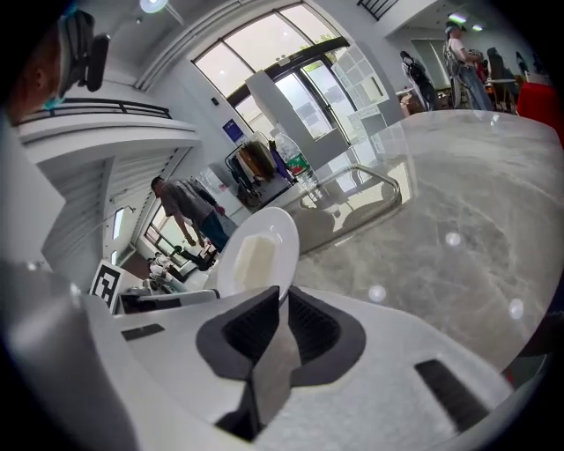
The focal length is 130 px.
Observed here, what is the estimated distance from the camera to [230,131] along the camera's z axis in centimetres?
254.2

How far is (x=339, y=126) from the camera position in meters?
2.745

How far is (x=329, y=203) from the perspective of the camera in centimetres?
31.5

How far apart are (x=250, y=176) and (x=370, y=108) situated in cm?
258.0

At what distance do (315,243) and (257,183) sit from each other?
2768mm

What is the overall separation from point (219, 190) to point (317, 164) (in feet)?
7.046

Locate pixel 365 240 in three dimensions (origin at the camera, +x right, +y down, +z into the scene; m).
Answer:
(0.121, 0.031, 0.180)

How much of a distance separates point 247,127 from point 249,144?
519mm

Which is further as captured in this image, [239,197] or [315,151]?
[239,197]

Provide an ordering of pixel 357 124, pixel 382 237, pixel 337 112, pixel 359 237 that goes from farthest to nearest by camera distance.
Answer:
pixel 337 112 → pixel 357 124 → pixel 359 237 → pixel 382 237

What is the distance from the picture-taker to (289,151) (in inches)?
15.28

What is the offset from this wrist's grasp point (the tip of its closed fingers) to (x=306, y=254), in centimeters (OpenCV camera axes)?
(4.7, 1.0, 13.2)

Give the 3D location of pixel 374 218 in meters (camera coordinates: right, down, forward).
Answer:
(0.149, -0.002, 0.195)

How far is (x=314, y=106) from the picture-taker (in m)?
2.542

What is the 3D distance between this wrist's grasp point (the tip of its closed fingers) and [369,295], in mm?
109

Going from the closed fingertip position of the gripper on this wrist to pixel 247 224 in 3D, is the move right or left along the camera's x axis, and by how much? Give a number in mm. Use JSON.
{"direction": "left", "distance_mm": 49}

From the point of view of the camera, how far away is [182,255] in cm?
244.6

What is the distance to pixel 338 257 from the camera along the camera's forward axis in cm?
18.9

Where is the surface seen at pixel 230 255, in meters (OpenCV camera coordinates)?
(-0.081, 0.054, 0.188)

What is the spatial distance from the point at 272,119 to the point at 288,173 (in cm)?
118.9

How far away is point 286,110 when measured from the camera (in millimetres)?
1341

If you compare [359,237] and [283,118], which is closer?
[359,237]

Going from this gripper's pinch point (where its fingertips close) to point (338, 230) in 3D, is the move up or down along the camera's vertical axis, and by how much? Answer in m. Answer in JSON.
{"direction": "up", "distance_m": 0.035}

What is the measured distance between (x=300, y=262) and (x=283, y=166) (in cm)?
267.6

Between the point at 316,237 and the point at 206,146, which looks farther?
the point at 206,146

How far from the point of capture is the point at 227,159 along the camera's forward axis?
2.706m

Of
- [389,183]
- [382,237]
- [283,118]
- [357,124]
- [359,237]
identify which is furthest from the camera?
[357,124]
